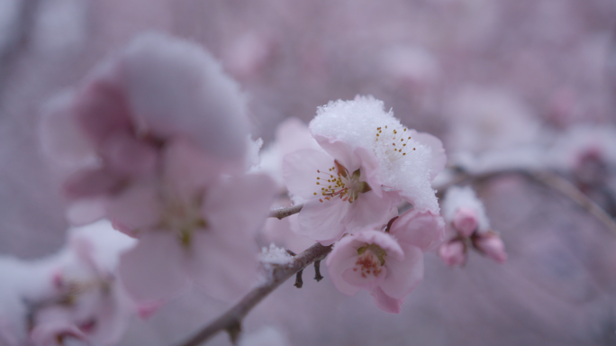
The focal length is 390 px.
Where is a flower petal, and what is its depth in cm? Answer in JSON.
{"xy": [222, 262], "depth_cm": 7.8}
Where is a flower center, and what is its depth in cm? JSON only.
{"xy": [340, 184], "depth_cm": 10.7}
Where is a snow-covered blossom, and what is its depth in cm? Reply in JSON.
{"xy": [164, 166], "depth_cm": 7.3}
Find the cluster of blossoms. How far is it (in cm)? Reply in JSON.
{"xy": [368, 197], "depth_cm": 9.8}
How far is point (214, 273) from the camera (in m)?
0.078
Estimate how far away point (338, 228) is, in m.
0.096
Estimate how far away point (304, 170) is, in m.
0.106
